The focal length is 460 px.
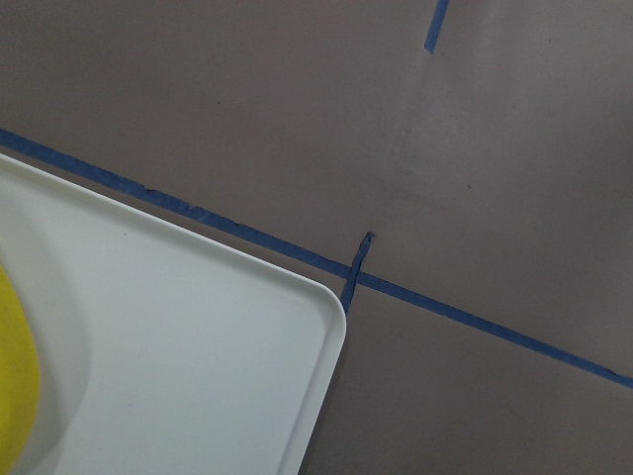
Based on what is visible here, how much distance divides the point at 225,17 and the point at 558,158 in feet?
1.077

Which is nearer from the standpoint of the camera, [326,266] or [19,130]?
[19,130]

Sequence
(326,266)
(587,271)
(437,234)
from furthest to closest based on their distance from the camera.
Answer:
(587,271) → (437,234) → (326,266)

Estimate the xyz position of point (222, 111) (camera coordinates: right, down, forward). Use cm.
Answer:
(-6.9, -9.4, 33.5)

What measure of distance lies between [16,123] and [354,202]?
0.780 feet

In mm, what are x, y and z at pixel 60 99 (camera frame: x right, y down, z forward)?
(-167, -92, 300)

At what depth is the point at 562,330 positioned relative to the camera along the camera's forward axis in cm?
43.2

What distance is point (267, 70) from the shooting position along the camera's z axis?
348 mm

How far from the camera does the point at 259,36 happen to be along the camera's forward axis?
347mm

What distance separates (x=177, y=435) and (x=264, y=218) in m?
0.162

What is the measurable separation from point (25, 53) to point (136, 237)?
0.447ft

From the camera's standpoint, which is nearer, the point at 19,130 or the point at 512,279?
the point at 19,130

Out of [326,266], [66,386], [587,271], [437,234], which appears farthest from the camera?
[587,271]

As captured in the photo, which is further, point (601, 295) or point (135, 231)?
point (601, 295)

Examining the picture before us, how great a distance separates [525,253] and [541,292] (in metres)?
0.040

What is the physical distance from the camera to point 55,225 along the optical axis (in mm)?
293

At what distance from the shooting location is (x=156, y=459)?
306mm

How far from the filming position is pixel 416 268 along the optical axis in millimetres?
383

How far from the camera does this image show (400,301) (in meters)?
0.376

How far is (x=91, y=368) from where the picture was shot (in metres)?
0.296

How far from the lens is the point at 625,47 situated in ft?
1.582

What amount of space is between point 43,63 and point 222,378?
240 millimetres

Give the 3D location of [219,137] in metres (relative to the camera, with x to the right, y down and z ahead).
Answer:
(-0.071, -0.075, 0.333)
